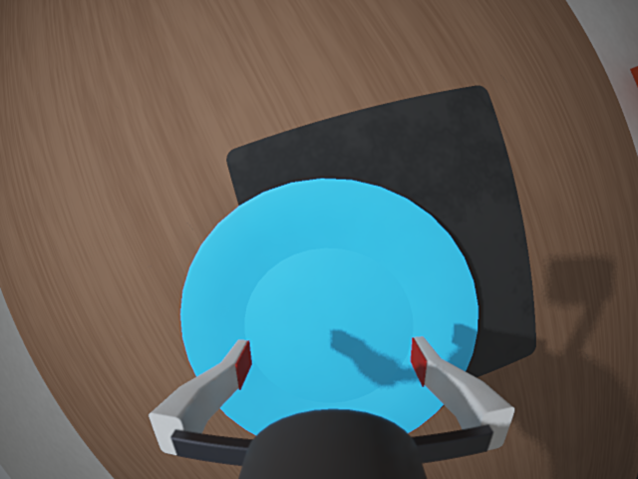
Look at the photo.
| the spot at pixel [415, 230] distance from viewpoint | 9.2 inches |
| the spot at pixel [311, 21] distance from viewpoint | 9.2 inches |
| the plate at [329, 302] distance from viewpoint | 10.1 inches |
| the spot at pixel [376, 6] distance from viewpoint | 9.0 inches |
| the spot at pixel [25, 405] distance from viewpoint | 55.8 inches |
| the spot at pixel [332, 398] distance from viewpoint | 10.5 inches |
